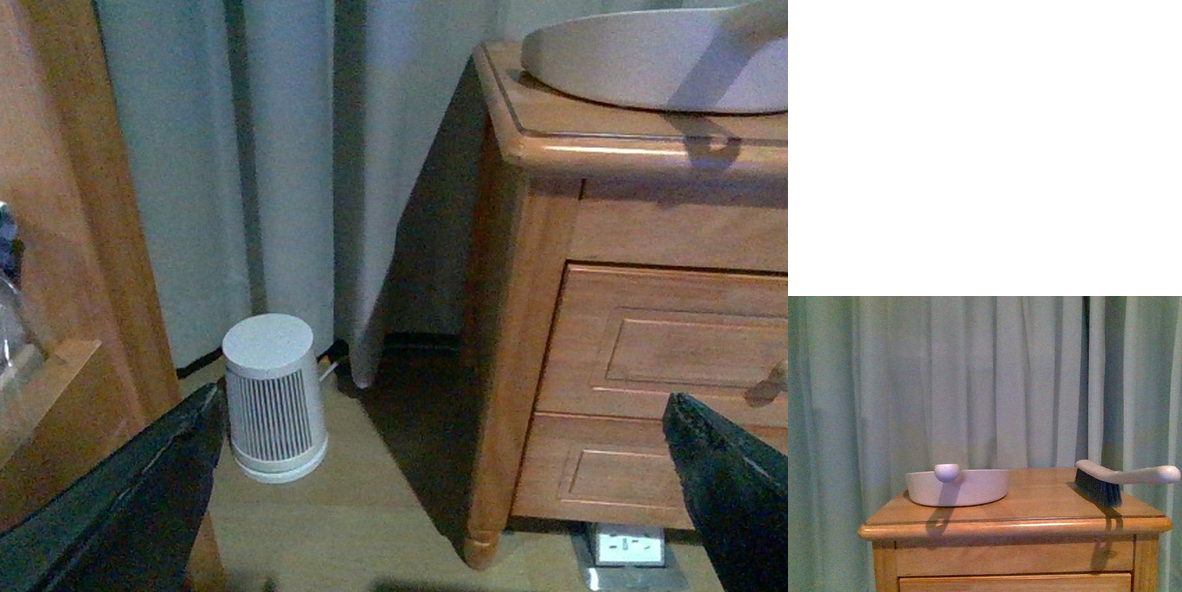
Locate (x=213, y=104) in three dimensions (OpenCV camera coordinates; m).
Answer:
(-0.231, -0.243, 0.703)

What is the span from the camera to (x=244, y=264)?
0.826 m

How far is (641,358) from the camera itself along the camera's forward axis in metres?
0.440

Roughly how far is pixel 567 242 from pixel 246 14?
0.466m

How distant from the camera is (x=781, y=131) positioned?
1.202 feet

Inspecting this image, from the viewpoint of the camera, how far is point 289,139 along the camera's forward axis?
685 mm

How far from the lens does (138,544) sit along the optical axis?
7.2cm

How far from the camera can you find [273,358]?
669 mm

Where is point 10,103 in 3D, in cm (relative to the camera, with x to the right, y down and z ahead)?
(-18.5, -9.3, 26.4)

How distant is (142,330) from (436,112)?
0.503 metres

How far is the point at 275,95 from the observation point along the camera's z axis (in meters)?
0.657

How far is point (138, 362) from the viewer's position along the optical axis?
0.348 meters

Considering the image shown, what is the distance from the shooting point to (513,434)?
1.654 ft

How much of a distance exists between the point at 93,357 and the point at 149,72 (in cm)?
44.8

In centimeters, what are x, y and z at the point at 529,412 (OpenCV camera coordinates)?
(12.0, 10.3, 48.9)

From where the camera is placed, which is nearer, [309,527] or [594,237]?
[594,237]

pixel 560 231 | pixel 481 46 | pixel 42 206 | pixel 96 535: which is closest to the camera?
pixel 96 535

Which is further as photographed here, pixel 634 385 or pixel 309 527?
pixel 309 527

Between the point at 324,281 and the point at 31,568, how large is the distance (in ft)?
2.456

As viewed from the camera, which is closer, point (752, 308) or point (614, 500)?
point (752, 308)

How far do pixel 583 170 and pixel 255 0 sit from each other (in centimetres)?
45.0

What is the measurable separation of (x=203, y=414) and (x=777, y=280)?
441mm

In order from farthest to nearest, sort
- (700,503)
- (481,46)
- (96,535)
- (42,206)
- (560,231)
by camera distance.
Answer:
1. (481,46)
2. (560,231)
3. (42,206)
4. (700,503)
5. (96,535)
